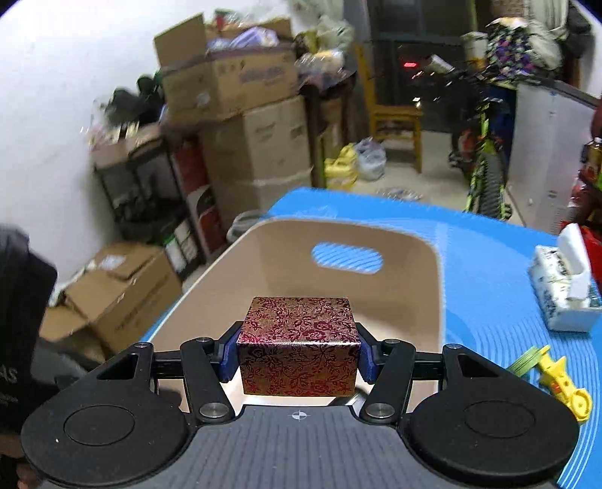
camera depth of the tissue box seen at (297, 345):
4.2 inches
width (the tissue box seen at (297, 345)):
1.9 inches
